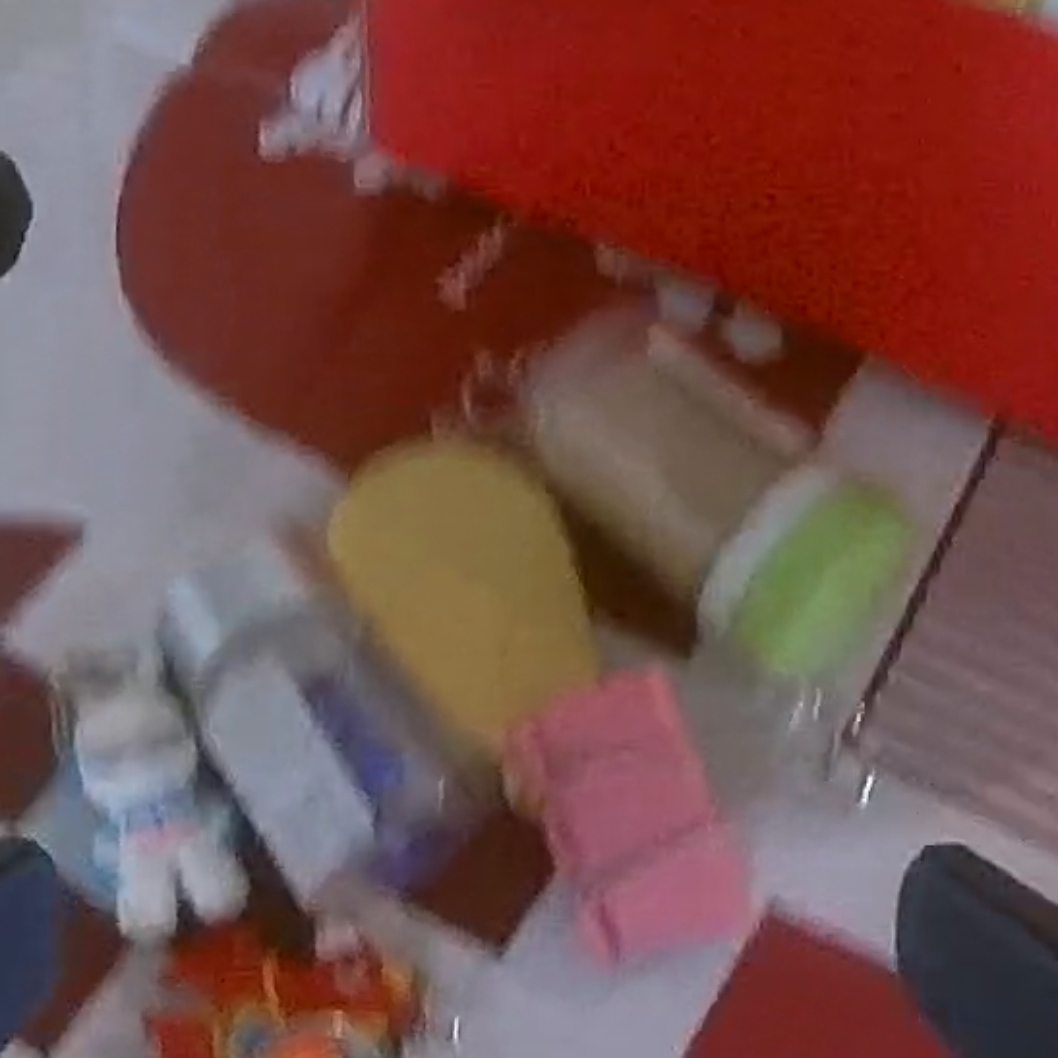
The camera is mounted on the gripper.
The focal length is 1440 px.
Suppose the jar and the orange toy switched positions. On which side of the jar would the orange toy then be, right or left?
right

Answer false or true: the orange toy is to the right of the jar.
false

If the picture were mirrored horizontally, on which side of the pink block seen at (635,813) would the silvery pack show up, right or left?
right

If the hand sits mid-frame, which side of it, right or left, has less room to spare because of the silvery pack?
left

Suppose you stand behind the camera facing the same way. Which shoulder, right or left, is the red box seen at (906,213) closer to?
right

